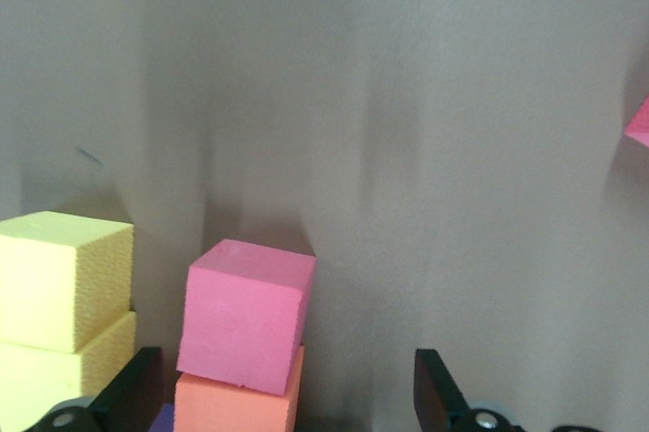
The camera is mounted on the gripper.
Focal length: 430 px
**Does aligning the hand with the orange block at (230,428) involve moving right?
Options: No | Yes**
No

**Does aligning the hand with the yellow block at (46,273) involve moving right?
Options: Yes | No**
No

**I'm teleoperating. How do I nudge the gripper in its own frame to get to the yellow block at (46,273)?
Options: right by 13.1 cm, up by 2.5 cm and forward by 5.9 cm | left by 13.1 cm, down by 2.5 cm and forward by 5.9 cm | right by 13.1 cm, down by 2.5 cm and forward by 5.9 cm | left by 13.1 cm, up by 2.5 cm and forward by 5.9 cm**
left by 13.1 cm, up by 2.5 cm and forward by 5.9 cm

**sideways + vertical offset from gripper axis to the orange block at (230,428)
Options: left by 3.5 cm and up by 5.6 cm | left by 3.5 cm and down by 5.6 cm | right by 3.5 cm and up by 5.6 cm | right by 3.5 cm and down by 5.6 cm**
left by 3.5 cm and down by 5.6 cm

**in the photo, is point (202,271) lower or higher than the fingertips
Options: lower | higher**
higher

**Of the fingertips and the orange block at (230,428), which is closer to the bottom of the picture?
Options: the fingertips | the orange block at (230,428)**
the orange block at (230,428)

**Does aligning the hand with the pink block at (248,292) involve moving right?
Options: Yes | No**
No

